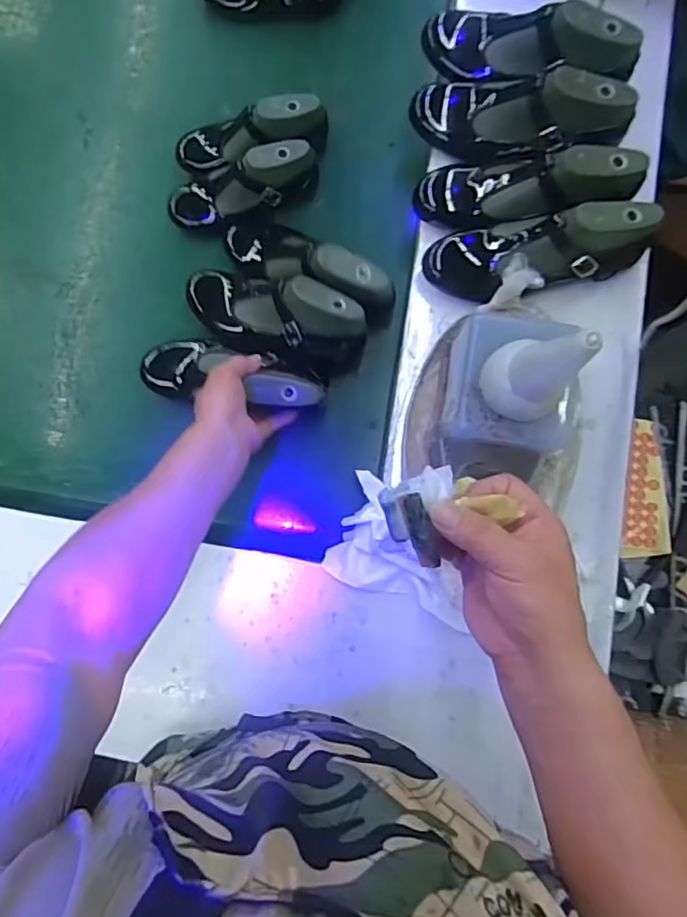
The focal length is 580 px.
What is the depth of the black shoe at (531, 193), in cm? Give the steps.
Opposite edges: (412, 203), (649, 166)
Real span across the line of sight ~ 25.0 cm
Span in pixels = sqrt((649 - 412)**2 + (203 - 166)**2) = 240 px
Distance = focal length * real span / span in pixels = 580 * 25.0 / 240 = 60.4 cm
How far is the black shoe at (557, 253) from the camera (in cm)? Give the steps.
Opposite edges: (421, 271), (662, 222)
Real span across the line of sight ~ 26.0 cm
Span in pixels = sqrt((662 - 421)**2 + (271 - 222)**2) = 246 px
Distance = focal length * real span / span in pixels = 580 * 26.0 / 246 = 61.3 cm
